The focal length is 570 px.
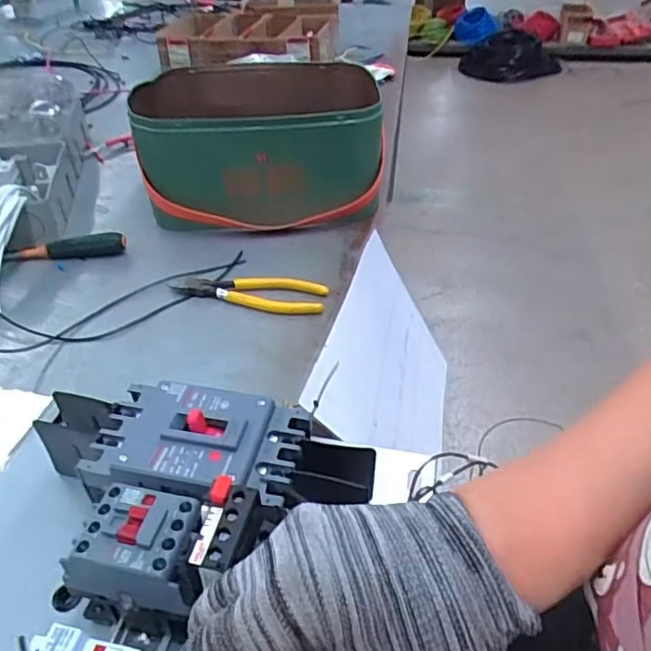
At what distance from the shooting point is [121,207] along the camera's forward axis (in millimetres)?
741

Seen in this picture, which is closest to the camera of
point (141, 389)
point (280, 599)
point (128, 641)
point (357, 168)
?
point (280, 599)

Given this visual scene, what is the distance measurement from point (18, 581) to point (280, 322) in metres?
0.308

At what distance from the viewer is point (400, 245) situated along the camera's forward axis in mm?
1752

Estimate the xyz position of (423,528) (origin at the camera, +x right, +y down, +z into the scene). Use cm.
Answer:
(3.7, 7.7, 21.9)

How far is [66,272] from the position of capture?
639 mm

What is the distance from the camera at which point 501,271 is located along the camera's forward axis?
1788mm

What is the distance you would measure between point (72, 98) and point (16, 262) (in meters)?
0.335

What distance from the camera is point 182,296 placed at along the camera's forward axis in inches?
23.43

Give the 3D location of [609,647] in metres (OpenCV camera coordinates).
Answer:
(0.106, 0.120, 0.214)

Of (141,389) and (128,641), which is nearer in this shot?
(128,641)

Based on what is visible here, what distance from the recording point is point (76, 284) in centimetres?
62.2

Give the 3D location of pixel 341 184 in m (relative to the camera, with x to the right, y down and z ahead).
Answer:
(0.019, -0.169, 0.689)

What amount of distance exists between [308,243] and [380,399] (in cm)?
23.3

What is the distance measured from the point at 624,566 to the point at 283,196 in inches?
21.86

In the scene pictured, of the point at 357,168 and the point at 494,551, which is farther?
the point at 357,168

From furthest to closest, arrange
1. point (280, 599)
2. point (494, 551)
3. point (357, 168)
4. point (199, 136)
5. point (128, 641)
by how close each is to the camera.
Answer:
point (357, 168)
point (199, 136)
point (128, 641)
point (494, 551)
point (280, 599)

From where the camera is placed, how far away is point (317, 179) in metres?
0.687

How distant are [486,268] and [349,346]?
4.458 ft

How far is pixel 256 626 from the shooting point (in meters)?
0.189

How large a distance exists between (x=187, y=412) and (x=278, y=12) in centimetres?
110.4

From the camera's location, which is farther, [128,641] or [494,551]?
[128,641]

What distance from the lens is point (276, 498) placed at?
13.21 inches
